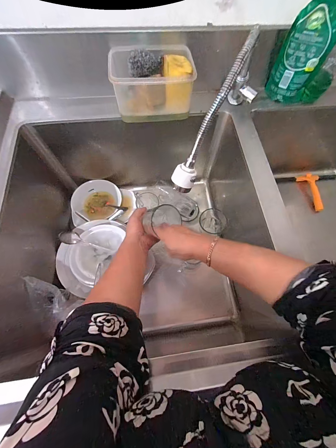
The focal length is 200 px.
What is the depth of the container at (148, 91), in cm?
43.9
